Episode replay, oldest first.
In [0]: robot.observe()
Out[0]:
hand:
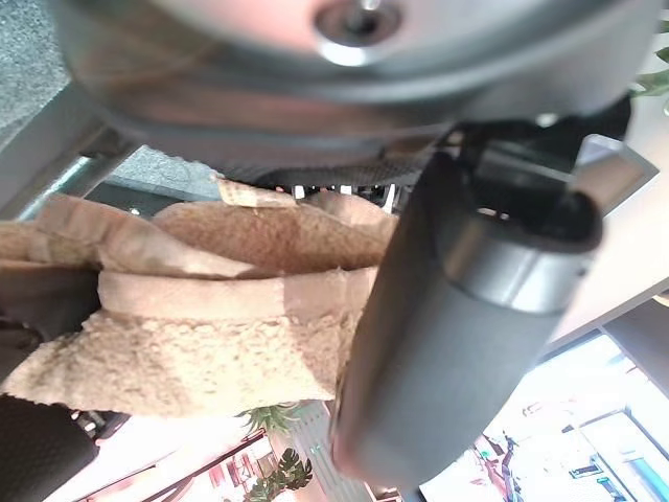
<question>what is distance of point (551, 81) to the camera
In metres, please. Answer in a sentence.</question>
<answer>The photo places point (551, 81) at a depth of 0.049 m.</answer>
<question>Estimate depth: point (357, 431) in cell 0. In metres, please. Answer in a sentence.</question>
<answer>Looking through the camera, point (357, 431) in cell 0 is about 0.081 m away.</answer>
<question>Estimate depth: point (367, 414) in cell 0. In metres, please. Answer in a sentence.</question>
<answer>From the lens, point (367, 414) in cell 0 is about 0.077 m away.</answer>
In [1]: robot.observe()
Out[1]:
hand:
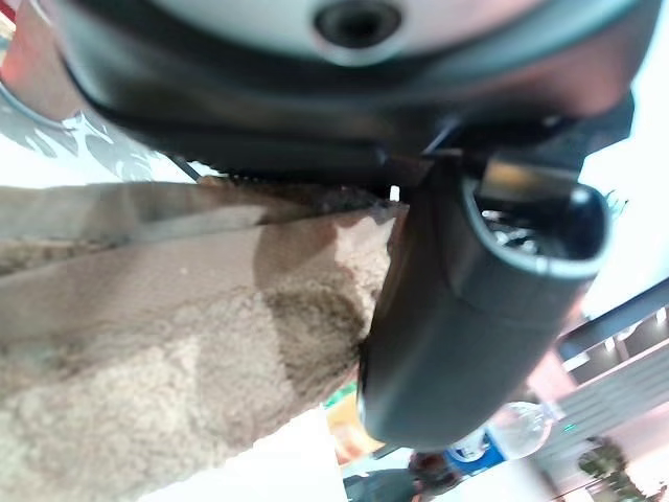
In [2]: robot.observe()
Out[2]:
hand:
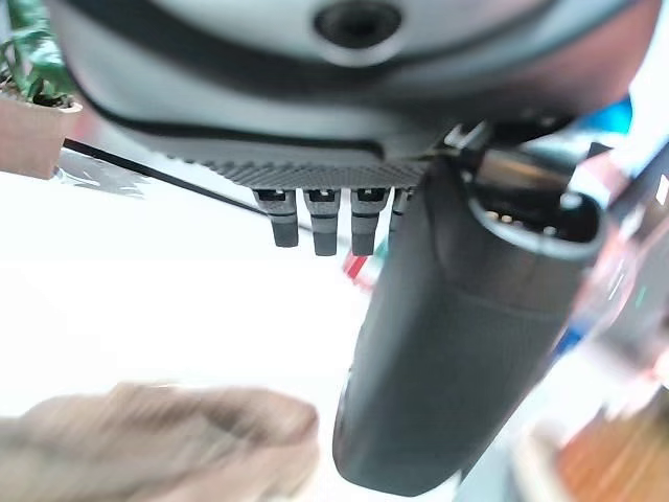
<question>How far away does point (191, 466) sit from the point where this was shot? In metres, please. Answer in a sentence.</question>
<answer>Looking through the camera, point (191, 466) is about 0.141 m away.</answer>
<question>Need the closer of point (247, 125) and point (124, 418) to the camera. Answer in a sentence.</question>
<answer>Looking at point (247, 125) and point (124, 418), what sits nearer the lens is point (247, 125).</answer>
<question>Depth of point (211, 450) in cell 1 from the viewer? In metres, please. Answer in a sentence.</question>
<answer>Point (211, 450) in cell 1 appears at a camera distance of 0.073 m.</answer>
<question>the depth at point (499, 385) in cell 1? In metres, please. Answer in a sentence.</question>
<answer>The photo places point (499, 385) in cell 1 at a depth of 0.061 m.</answer>
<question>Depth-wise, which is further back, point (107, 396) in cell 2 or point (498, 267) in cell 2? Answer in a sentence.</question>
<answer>Checking point (107, 396) in cell 2 against point (498, 267) in cell 2, the farther from the camera turns out to be point (107, 396) in cell 2.</answer>
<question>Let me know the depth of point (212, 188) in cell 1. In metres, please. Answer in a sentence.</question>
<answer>The estimated depth of point (212, 188) in cell 1 from the camera is 0.072 m.</answer>
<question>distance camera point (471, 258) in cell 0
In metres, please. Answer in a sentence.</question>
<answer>In camera coordinates, point (471, 258) in cell 0 has a depth of 0.050 m.</answer>
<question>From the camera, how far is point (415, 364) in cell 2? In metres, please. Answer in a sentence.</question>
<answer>From the lens, point (415, 364) in cell 2 is about 0.059 m away.</answer>
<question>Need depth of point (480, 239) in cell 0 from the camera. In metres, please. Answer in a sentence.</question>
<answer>Point (480, 239) in cell 0 appears at a camera distance of 0.049 m.</answer>
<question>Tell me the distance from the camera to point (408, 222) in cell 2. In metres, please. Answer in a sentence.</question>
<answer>Point (408, 222) in cell 2 lies at roughly 0.061 m from the camera.</answer>
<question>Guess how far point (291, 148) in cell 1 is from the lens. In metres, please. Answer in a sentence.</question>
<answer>The range from the camera to point (291, 148) in cell 1 is 0.061 m.</answer>
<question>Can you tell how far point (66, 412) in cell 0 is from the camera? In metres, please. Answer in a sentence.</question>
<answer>As far as I can tell, point (66, 412) in cell 0 is 0.154 m from the camera.</answer>
